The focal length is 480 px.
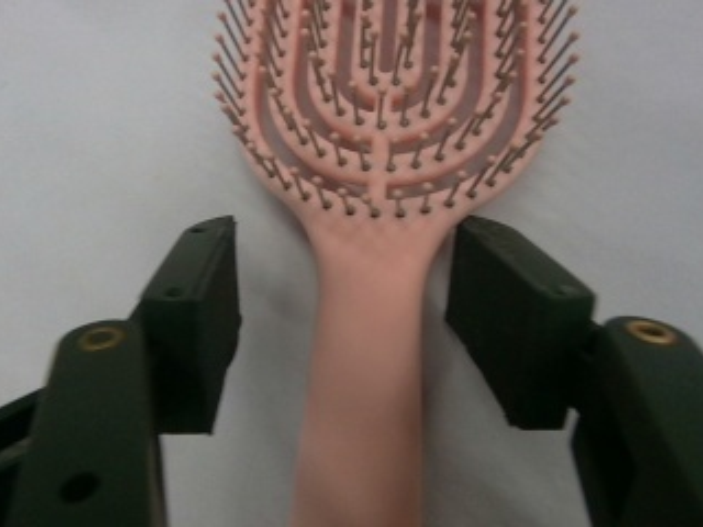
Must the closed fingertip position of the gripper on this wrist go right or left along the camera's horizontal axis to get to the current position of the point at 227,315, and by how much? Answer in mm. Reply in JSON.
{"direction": "left", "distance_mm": 22}

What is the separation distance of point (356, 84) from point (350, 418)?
66 mm

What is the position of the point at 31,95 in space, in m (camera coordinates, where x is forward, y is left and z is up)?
(0.126, 0.089, 0.047)

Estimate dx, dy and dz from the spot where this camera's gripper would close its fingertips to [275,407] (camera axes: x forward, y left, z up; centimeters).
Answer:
(0.1, 1.8, -2.8)

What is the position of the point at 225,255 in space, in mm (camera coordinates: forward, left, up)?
(86, 23, 1)

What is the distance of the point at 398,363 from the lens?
9.1cm

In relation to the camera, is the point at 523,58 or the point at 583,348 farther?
the point at 523,58

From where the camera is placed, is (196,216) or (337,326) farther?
(196,216)

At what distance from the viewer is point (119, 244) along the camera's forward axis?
0.12 m

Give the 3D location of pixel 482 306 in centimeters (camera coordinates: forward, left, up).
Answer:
(8.8, -2.3, -0.8)

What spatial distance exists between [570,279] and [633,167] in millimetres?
54

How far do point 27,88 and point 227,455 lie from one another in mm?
114

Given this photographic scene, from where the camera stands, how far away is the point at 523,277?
77mm

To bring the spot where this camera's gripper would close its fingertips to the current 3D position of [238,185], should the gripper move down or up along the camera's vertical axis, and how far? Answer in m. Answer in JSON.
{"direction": "up", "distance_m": 0.026}

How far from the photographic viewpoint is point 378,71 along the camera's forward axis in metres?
0.10

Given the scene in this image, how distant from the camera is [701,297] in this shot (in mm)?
110

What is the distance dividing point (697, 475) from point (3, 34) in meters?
0.18

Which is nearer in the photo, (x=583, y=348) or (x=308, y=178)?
(x=583, y=348)

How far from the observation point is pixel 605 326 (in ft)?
0.24

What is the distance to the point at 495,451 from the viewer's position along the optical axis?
0.11 metres

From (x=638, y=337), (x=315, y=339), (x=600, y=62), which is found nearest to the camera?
(x=638, y=337)

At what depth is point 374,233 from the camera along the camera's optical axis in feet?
0.31

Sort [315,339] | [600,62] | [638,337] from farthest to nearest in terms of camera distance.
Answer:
[600,62] → [315,339] → [638,337]

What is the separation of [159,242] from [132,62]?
1.99 inches

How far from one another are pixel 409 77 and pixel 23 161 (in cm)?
10.6

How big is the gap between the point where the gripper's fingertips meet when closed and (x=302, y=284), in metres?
0.01

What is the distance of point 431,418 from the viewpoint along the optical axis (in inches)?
4.38
